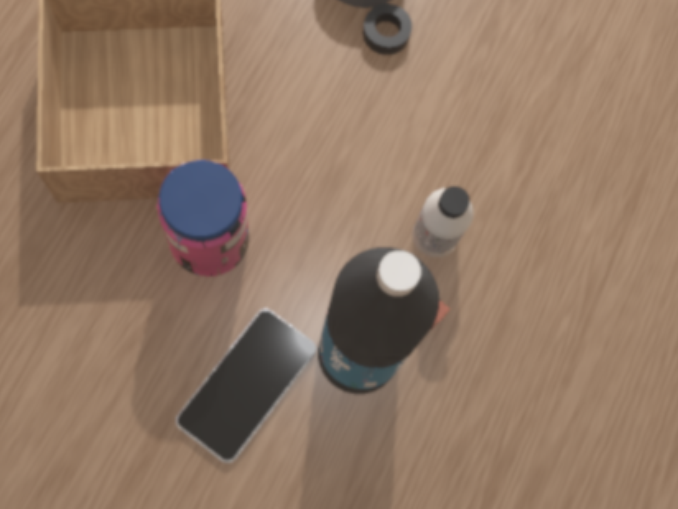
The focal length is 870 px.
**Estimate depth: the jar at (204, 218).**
82.8 cm

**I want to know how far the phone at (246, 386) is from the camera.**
90.0 cm

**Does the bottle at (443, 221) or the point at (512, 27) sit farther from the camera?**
the point at (512, 27)

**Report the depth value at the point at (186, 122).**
99.2 cm

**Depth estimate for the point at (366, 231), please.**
97.1 cm

